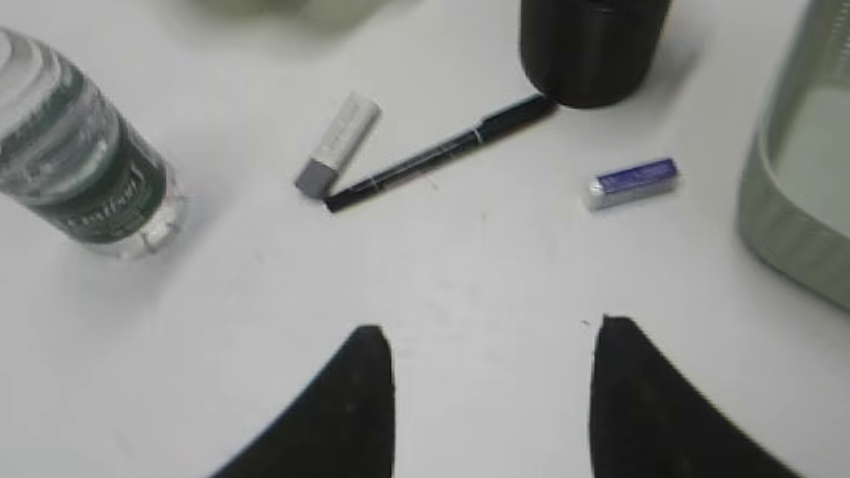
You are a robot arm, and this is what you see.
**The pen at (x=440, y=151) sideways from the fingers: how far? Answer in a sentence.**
The left/right displacement of the pen at (x=440, y=151) relative to the tool tip is 2.4 cm left.

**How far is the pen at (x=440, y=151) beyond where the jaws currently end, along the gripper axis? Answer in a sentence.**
In the pointing direction, the distance still to close between the jaws and the pen at (x=440, y=151) is 30.0 cm.

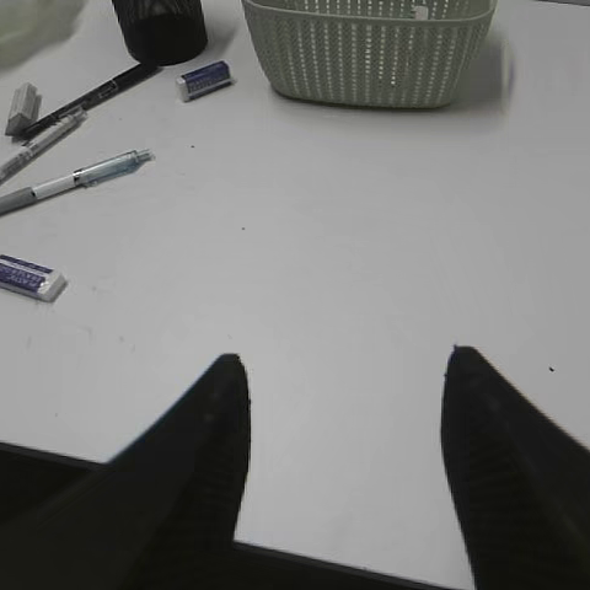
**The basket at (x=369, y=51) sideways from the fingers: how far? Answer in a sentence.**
The left/right displacement of the basket at (x=369, y=51) relative to the tool tip is 2.5 cm right.

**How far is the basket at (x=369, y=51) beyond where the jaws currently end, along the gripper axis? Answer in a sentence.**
In the pointing direction, the distance still to close between the jaws and the basket at (x=369, y=51) is 41.0 cm.

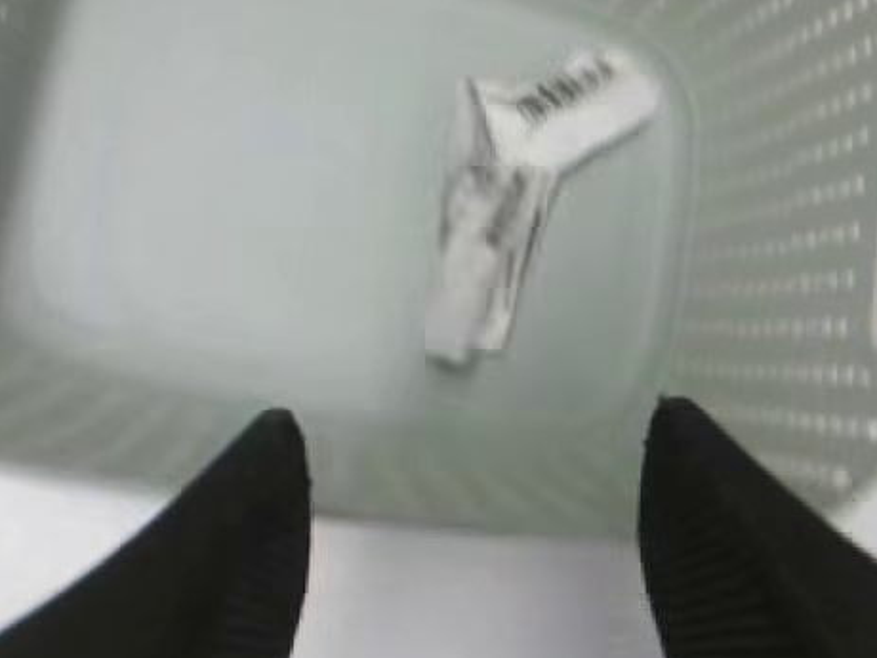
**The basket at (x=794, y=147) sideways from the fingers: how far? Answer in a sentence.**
The left/right displacement of the basket at (x=794, y=147) relative to the tool tip is 7.4 cm right.

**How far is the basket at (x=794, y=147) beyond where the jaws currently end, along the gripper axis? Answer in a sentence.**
In the pointing direction, the distance still to close between the jaws and the basket at (x=794, y=147) is 10.7 cm.

